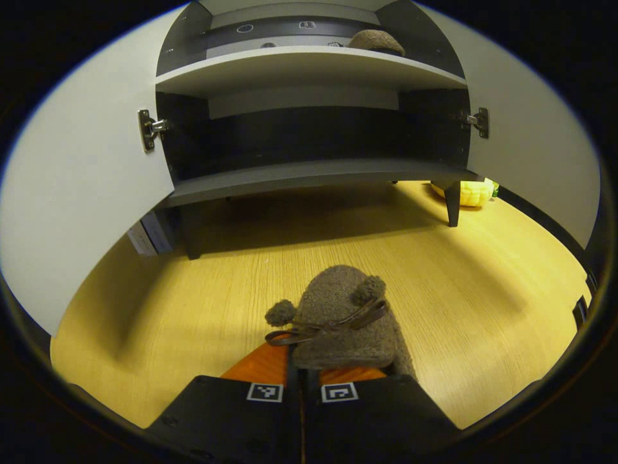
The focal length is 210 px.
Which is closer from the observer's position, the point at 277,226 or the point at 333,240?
the point at 333,240

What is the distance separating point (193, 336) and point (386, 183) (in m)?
0.586

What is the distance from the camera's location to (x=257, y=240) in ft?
1.122

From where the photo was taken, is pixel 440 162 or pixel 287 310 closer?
pixel 287 310

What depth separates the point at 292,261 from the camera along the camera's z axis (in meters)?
0.290

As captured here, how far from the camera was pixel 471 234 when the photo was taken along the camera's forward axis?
1.006 ft

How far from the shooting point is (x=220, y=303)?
0.734 ft

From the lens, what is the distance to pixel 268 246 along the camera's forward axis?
32.3 cm

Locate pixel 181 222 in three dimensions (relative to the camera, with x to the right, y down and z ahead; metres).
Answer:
(-0.195, -0.018, 0.272)

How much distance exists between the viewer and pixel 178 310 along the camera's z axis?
0.686 ft

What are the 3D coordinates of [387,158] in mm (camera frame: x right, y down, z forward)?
(132, -138, 305)

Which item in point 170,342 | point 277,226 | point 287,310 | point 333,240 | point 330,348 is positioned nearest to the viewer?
point 330,348

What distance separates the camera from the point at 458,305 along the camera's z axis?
0.612 feet

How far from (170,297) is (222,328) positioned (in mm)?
107

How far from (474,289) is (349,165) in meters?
0.263

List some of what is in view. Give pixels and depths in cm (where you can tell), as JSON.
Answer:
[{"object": "fuzzy brown slipper", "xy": [345, 322], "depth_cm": 11.2}, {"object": "white shoe cabinet", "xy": [309, 64]}]

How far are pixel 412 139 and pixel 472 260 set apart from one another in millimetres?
337

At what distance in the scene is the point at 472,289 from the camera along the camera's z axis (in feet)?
0.665
